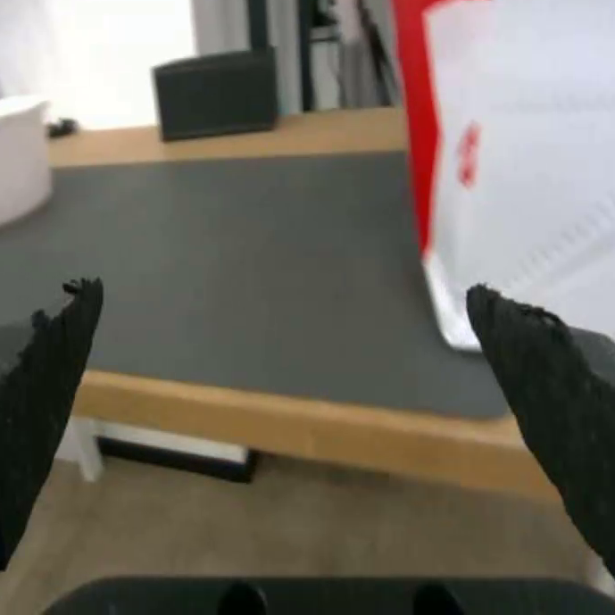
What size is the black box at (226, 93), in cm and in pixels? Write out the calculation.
True size ≈ 20.4 cm
Edge pixels: (157, 101), (276, 88)
Size in pixels = √((276 − 157)² + (101 − 88)²) = 120 px
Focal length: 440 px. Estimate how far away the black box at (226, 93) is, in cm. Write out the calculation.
Distance = focal length × true size / size in pixels = 440 × 20.4 / 120 = 74.8 cm
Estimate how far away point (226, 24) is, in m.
0.962
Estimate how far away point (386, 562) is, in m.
1.109
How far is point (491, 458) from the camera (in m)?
0.198
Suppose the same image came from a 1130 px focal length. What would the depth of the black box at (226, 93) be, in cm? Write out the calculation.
Distance = focal length × true size / size in pixels = 1130 × 20.4 / 120 = 192.1 cm
